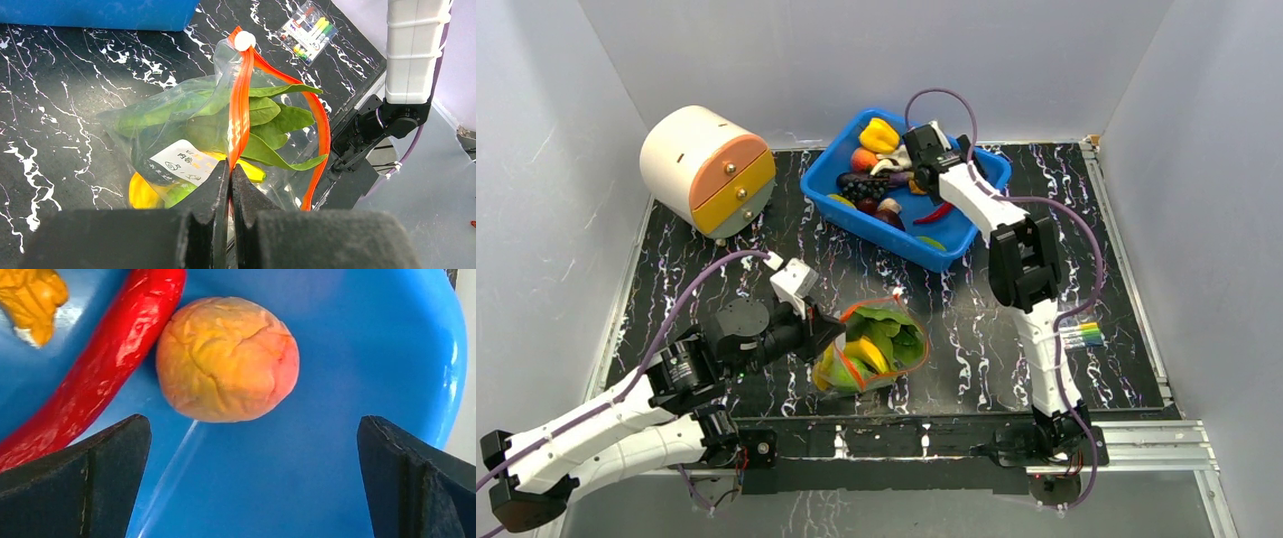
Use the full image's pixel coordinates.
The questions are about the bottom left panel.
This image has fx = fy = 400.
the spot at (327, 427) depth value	19 centimetres
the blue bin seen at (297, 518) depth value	18 centimetres
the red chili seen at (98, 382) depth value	17 centimetres
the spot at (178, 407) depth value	19 centimetres
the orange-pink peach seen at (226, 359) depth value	17 centimetres
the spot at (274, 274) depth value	17 centimetres
